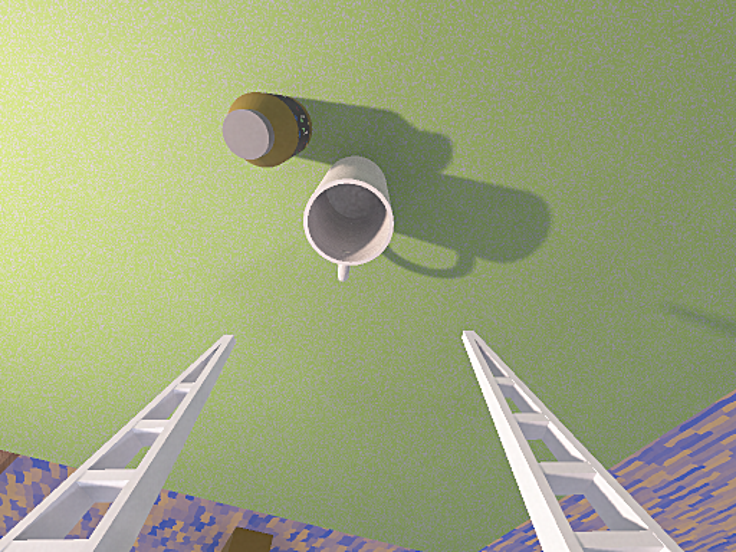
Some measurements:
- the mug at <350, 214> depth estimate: 32.9cm.
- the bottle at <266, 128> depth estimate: 19.7cm.
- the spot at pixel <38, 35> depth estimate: 25.9cm.
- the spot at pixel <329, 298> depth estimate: 38.6cm.
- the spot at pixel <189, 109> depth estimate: 28.5cm.
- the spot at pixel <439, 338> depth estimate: 41.6cm.
